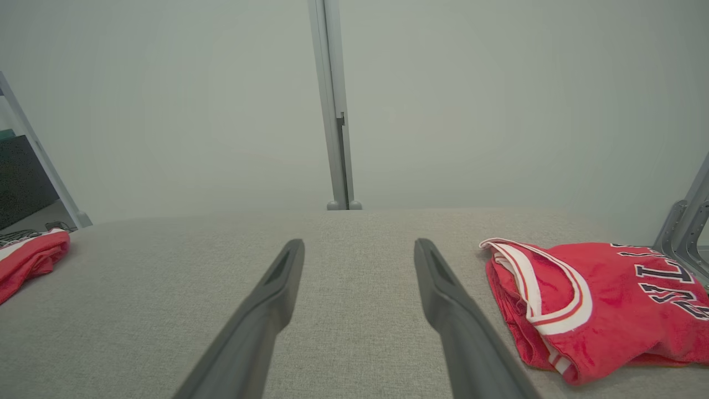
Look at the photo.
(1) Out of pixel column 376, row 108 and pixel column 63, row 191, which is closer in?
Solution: pixel column 376, row 108
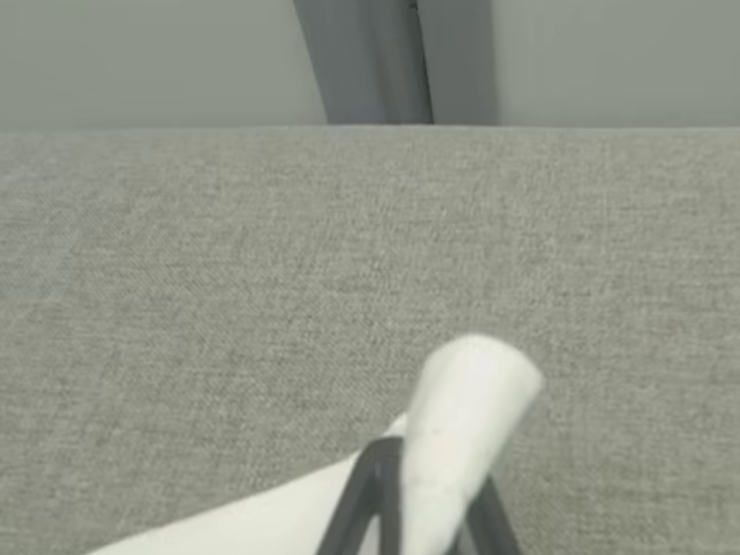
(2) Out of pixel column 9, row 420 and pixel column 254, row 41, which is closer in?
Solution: pixel column 9, row 420
